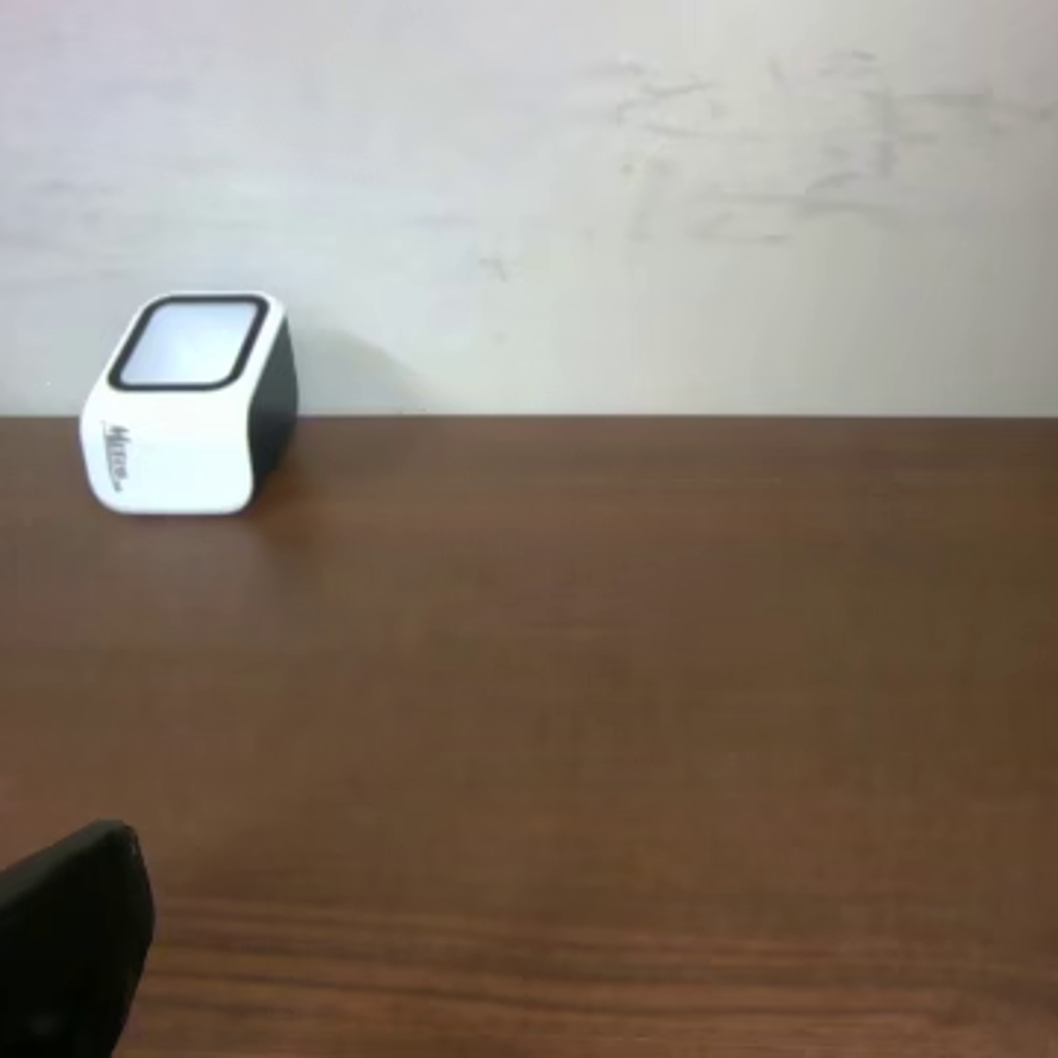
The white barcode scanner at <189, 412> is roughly 112 millimeters across.
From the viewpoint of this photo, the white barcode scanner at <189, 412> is 494 millimeters away.
